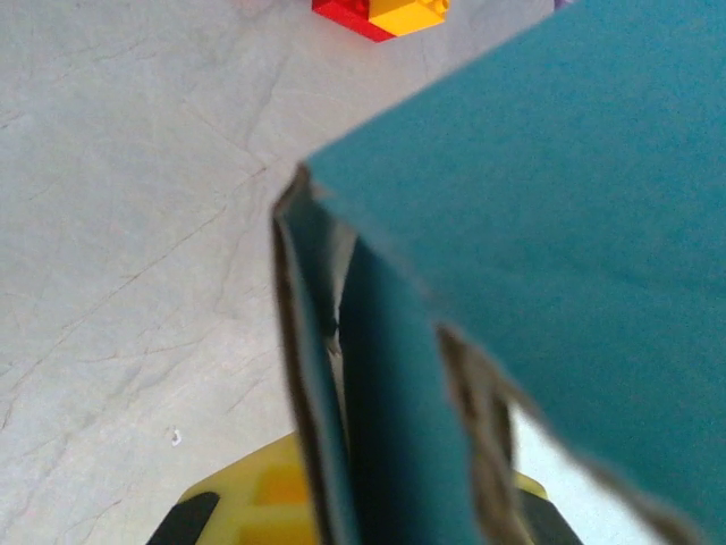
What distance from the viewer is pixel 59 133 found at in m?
0.189

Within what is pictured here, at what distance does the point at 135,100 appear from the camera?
0.209 m

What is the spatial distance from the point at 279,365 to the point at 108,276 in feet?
0.395

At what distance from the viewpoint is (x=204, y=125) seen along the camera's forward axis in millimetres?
235

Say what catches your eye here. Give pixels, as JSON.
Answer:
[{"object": "yellow-orange toy brick", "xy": [407, 11]}, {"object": "red toy brick", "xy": [346, 14]}]

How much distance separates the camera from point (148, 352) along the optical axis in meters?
0.227

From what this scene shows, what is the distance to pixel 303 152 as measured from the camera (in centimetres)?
28.5

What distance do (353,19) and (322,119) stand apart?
0.067 metres

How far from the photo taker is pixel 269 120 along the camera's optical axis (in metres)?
0.264

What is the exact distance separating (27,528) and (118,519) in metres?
0.039

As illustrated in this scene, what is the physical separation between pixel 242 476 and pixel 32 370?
0.576 ft

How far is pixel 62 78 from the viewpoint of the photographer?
18.7 cm

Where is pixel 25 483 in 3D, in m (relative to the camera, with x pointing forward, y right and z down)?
(0.194, -0.146, 0.092)

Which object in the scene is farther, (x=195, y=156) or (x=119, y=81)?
(x=195, y=156)

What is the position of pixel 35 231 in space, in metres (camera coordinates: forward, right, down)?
(0.186, -0.136, -0.018)

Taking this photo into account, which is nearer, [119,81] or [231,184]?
[119,81]

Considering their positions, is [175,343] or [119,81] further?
[175,343]

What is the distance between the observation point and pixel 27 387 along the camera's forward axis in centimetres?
19.1
